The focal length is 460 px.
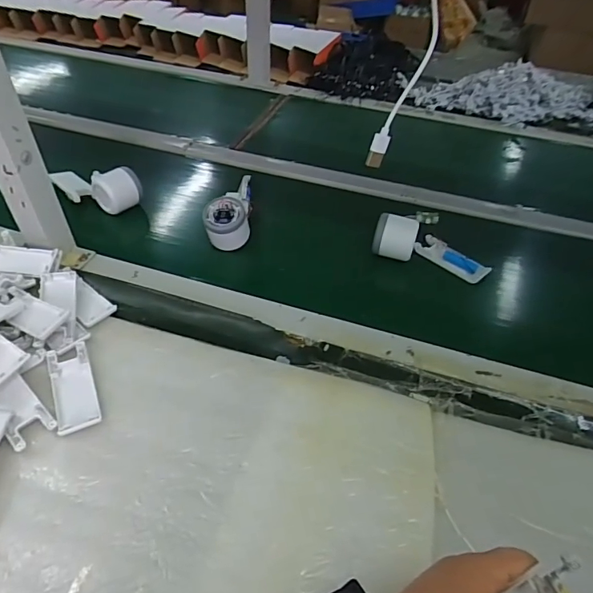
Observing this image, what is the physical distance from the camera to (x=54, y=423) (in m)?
0.43

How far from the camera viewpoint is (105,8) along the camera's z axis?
126.9 centimetres

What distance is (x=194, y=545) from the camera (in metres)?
0.37

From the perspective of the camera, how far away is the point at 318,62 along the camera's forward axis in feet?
3.60

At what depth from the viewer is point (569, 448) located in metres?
0.45

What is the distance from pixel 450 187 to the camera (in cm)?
107.2

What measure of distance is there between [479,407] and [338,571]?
22.1cm

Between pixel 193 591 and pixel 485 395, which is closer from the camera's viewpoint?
pixel 193 591

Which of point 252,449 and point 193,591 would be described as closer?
point 193,591

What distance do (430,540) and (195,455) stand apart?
0.704 ft

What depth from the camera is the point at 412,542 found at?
37.3 centimetres

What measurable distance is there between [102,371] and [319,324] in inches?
9.64

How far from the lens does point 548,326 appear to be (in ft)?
2.84

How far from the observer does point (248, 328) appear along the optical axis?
20.88 inches

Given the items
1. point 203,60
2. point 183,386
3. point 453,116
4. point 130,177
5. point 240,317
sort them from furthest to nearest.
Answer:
1. point 203,60
2. point 453,116
3. point 130,177
4. point 240,317
5. point 183,386

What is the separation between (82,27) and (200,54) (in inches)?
14.59

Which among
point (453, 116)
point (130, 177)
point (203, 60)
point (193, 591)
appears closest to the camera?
point (193, 591)

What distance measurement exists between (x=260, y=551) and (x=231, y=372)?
0.17 meters

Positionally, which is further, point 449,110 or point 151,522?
point 449,110

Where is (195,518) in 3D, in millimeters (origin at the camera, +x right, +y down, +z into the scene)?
(-83, 184, 380)

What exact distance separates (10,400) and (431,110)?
0.94m

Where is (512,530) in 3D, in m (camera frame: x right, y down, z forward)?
(0.185, 0.201, 0.394)

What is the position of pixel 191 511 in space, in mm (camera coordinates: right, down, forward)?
(-88, 180, 385)
